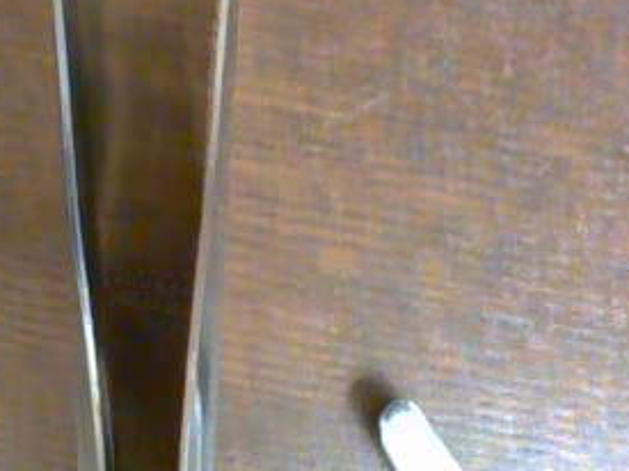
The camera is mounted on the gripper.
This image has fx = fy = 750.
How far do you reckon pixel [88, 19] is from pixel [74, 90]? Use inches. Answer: 0.4
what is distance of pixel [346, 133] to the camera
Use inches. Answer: 4.0
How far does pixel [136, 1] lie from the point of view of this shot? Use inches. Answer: 3.7
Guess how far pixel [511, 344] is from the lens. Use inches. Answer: 4.2
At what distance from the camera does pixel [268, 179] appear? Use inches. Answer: 3.9
